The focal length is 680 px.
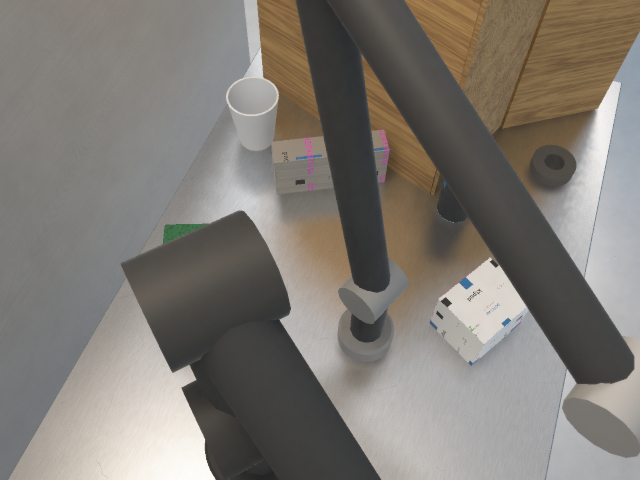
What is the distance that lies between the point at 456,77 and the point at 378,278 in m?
0.284

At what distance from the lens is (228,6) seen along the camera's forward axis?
4.298 feet

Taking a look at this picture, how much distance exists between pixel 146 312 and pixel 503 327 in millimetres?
500

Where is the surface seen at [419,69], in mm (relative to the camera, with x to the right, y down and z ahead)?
(67, -115, 456)

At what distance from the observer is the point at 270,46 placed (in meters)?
1.100

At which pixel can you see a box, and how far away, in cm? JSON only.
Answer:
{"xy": [478, 311], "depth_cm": 88.2}

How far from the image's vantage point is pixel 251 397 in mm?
593

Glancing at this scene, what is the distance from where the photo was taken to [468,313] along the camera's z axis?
0.880 meters

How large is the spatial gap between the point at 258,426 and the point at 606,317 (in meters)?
0.309

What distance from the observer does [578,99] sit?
1126 mm

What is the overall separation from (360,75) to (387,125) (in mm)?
466

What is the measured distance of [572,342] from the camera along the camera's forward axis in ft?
1.534

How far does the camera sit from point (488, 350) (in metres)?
0.935

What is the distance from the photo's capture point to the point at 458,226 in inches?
41.06

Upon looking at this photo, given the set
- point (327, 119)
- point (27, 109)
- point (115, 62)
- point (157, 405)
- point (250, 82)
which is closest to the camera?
point (327, 119)

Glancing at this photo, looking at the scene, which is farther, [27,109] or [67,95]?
[67,95]

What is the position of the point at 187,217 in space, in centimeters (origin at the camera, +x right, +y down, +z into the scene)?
(-20.4, -3.5, 104.5)

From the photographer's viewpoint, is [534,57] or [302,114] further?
[302,114]
